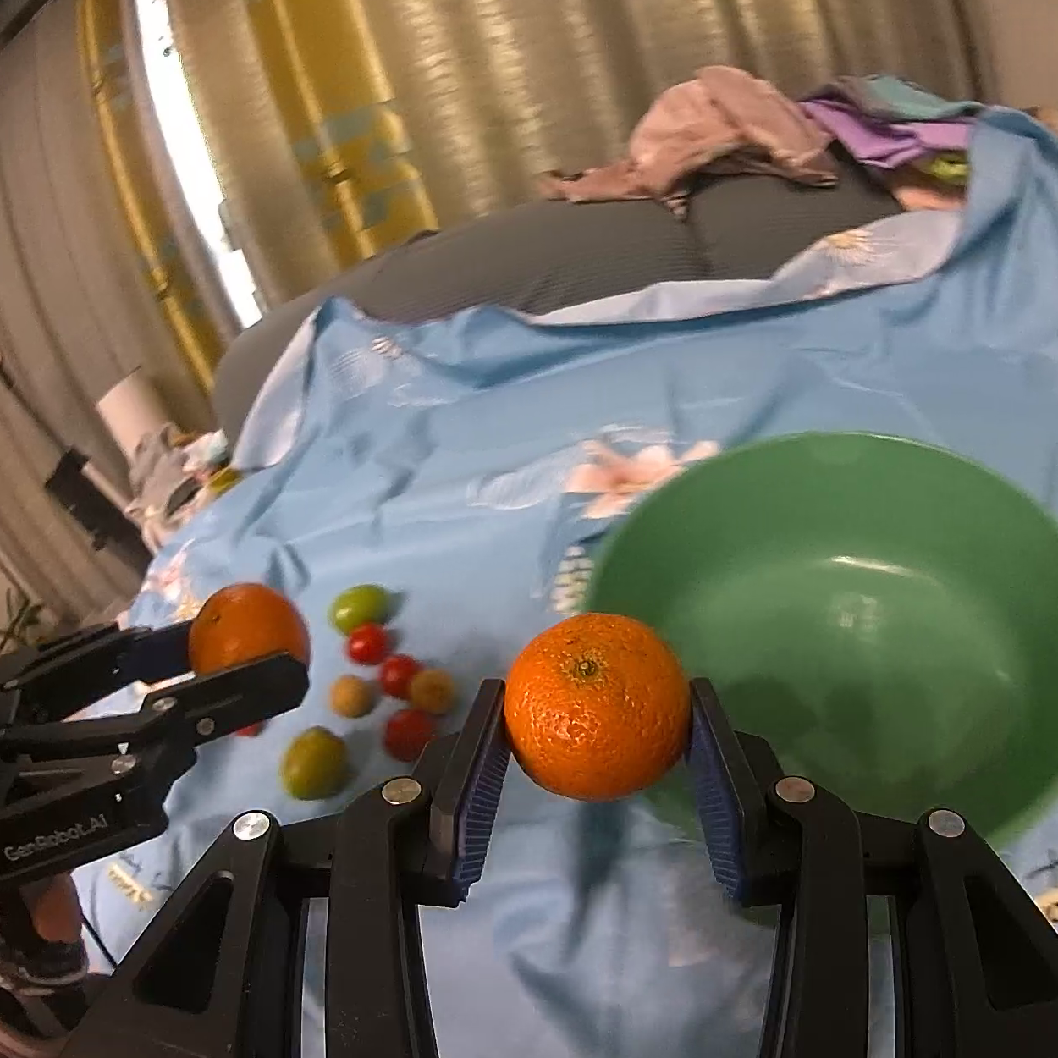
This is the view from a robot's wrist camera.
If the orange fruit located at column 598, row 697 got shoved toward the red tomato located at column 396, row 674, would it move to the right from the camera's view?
no
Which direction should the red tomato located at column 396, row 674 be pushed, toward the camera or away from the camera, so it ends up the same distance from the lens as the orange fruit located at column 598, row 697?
toward the camera
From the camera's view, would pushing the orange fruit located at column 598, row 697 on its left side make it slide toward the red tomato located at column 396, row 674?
no
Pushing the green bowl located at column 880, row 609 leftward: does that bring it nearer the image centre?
yes
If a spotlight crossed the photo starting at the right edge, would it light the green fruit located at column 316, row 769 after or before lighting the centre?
after
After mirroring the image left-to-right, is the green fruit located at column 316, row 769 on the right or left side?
right
